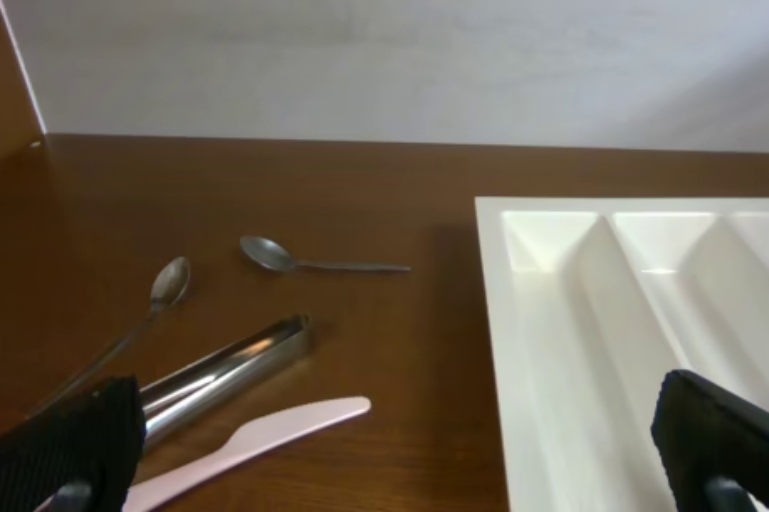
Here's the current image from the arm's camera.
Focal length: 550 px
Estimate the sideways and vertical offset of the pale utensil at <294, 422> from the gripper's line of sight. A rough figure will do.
Jog 0.06 m left and 0.16 m down.
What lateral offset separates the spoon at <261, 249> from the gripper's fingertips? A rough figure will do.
Estimate: 0.11 m left.
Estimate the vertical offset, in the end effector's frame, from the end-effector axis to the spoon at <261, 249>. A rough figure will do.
Shift 0.14 m down.
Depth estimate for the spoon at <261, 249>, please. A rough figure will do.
0.42 m.
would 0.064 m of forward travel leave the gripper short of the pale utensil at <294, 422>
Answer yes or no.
Yes
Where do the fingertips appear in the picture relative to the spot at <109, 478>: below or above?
In the picture, the fingertips are above the spot at <109, 478>.
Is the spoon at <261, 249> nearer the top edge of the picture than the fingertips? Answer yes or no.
Yes.
